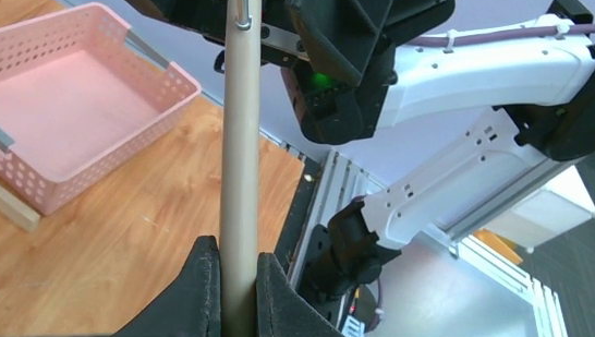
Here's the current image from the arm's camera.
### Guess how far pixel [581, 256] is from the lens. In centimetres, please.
About 330.8 centimetres.

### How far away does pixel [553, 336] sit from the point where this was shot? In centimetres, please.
About 92.7 centimetres.

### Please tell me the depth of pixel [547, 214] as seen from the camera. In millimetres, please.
About 1948 millimetres.

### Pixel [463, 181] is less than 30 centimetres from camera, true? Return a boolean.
False

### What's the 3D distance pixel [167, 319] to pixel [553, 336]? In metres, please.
About 1.027 metres.

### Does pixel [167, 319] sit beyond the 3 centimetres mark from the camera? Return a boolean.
True

